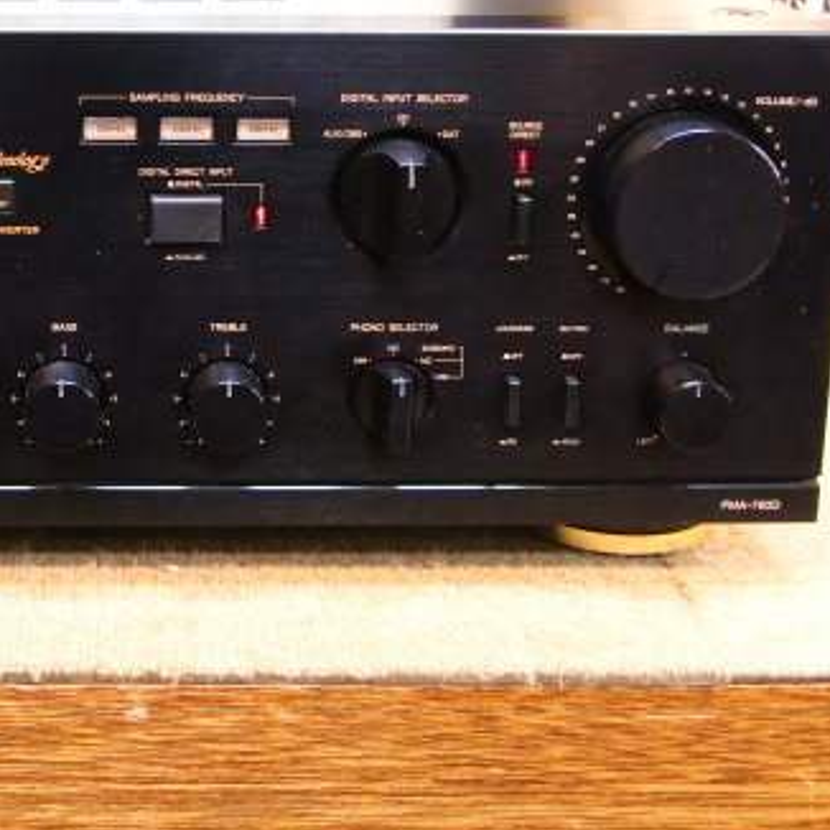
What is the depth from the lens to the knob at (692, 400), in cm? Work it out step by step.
Opposite edges: (692, 361), (692, 452)
True size across the view: about 2.7 cm
Size in pixels = 452 - 361 = 91 px
Focal length: about 2160 px
Distance from the camera = focal length * true size / size in pixels = 2160 * 2.7 / 91 = 64.1 cm
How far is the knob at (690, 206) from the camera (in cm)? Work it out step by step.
Opposite edges: (591, 205), (787, 205)
True size across the view: about 5.6 cm
Size in pixels = 787 - 591 = 196 px
Distance from the camera = focal length * true size / size in pixels = 2160 * 5.6 / 196 = 61.7 cm
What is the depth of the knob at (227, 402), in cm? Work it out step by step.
Opposite edges: (227, 359), (227, 456)
True size across the view: about 2.9 cm
Size in pixels = 456 - 359 = 97 px
Distance from the camera = focal length * true size / size in pixels = 2160 * 2.9 / 97 = 64.6 cm
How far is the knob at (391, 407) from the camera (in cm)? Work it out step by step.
Opposite edges: (391, 359), (391, 454)
True size across the view: about 2.8 cm
Size in pixels = 454 - 359 = 95 px
Distance from the camera = focal length * true size / size in pixels = 2160 * 2.8 / 95 = 63.7 cm
